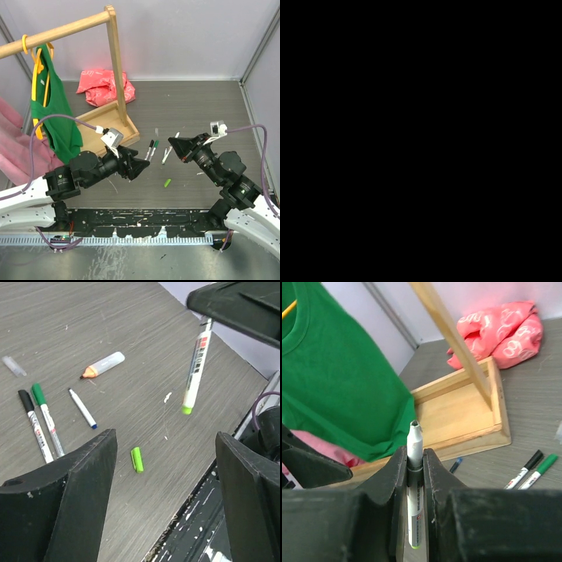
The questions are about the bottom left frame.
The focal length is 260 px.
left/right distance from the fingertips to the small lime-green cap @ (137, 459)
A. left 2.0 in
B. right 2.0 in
A. left 2.0 in

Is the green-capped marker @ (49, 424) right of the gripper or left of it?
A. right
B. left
B. left

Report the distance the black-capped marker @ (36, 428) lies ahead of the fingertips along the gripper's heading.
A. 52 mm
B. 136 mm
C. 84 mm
B. 136 mm

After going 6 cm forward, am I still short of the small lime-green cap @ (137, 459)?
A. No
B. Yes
B. Yes

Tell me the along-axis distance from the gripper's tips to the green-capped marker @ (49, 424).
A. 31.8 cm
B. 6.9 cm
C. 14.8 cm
C. 14.8 cm

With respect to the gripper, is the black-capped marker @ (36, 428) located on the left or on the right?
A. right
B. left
B. left

